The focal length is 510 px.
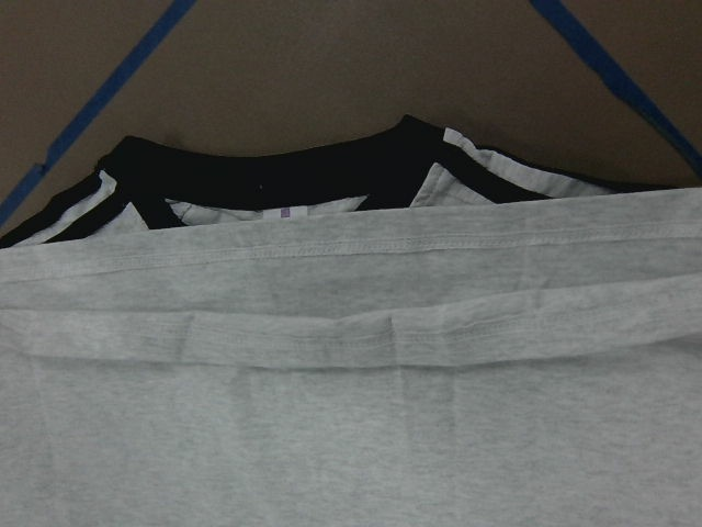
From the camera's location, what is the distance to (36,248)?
1.013 ft

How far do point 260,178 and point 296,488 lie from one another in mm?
173

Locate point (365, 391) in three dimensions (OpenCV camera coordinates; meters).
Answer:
(0.007, 0.069, 0.268)

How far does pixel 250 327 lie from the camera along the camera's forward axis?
0.912ft

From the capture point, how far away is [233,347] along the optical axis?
28.1 cm

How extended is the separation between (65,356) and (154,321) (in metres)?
0.071

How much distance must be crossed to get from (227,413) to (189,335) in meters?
0.049

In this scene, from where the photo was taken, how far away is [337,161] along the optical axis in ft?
0.878

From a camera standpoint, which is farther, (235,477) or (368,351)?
(235,477)

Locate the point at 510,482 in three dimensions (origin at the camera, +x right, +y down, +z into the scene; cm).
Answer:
(7.9, 11.1, 25.4)

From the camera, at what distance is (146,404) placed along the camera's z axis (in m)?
0.301

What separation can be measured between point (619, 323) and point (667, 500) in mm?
88

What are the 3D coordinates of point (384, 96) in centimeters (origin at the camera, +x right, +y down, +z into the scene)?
(1.6, -8.5, 26.0)

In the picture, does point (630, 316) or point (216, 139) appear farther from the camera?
point (216, 139)

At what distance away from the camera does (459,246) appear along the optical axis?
25.2cm

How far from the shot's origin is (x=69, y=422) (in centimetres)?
31.7

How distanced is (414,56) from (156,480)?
0.282 m

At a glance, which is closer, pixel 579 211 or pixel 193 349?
pixel 579 211

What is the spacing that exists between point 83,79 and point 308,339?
0.205m

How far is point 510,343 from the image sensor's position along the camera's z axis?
0.246 metres

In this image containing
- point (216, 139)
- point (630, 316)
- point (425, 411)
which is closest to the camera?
point (630, 316)

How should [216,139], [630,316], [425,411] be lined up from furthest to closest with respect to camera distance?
[216,139], [425,411], [630,316]

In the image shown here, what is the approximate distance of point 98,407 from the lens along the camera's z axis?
0.310 meters
